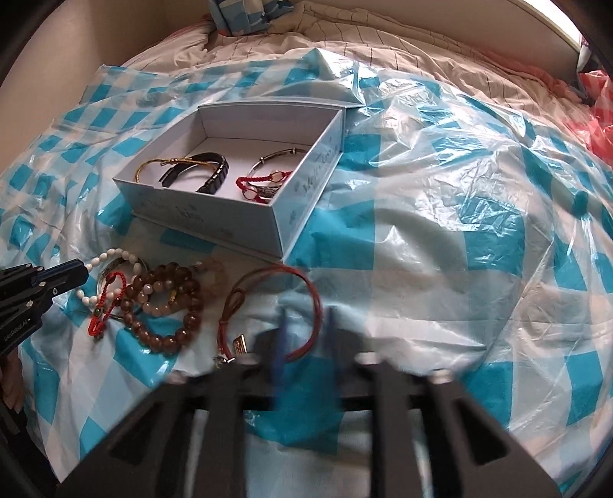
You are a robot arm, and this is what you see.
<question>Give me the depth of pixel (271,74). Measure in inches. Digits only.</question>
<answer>13.0</answer>
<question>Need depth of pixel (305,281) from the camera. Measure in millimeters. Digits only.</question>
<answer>140</answer>
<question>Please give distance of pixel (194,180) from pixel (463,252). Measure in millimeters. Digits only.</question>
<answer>229</answer>
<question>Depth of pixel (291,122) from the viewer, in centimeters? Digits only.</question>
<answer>20.5</answer>
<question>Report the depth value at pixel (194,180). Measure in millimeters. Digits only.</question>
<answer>202</answer>
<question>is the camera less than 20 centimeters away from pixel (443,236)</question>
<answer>yep</answer>
